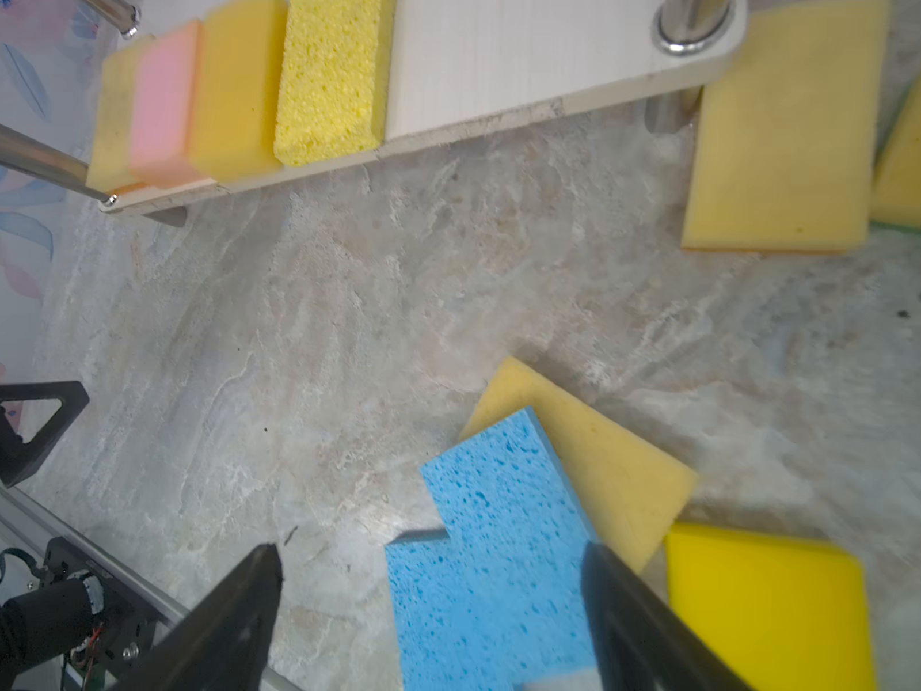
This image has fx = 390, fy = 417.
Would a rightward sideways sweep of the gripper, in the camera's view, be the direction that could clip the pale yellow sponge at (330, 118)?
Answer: no
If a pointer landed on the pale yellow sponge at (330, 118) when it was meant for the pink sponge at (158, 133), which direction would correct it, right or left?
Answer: left
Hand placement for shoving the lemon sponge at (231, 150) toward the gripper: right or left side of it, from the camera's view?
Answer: left
